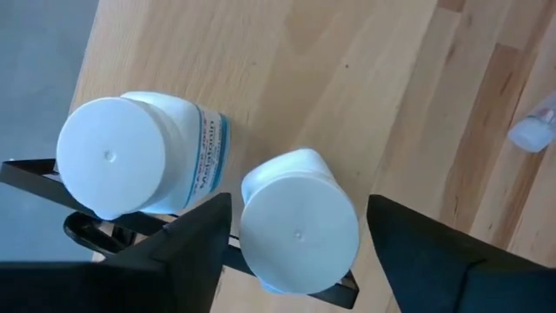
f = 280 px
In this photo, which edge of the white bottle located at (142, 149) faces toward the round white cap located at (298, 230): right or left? right
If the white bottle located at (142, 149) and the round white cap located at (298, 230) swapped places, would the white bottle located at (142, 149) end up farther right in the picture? yes
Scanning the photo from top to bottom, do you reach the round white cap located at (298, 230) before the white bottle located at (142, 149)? no
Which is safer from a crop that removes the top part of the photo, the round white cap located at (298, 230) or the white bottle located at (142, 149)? the round white cap
